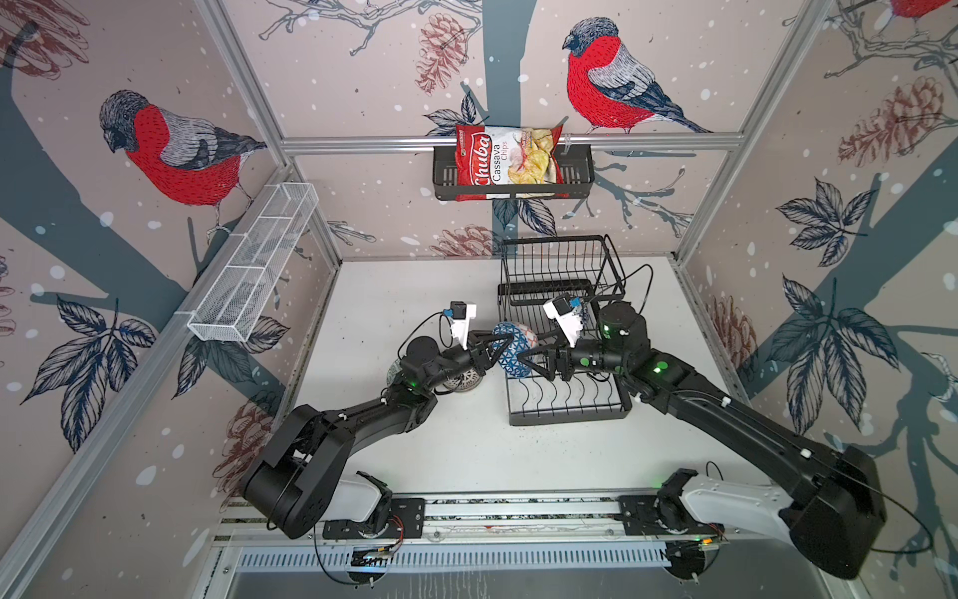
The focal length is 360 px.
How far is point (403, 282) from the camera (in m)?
1.211
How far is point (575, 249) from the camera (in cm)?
92.3
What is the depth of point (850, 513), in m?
0.389
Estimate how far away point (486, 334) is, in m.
0.757
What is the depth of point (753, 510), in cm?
51.5
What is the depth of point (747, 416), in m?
0.480
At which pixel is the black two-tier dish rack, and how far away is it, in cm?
(535, 398), 91.5 cm
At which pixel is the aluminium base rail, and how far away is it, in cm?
(563, 508), 132.9 cm
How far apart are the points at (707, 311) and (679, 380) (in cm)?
72.1
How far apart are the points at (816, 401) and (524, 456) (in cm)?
62.7
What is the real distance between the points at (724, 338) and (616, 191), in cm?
53.2
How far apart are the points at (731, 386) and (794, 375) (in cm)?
16.9
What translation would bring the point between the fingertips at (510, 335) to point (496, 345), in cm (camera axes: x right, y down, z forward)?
-2.9, 2.2, 0.6
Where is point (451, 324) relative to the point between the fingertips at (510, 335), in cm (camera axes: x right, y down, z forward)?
-11.7, -2.8, -5.3
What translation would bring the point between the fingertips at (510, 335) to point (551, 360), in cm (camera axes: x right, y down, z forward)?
6.5, 2.7, -12.6
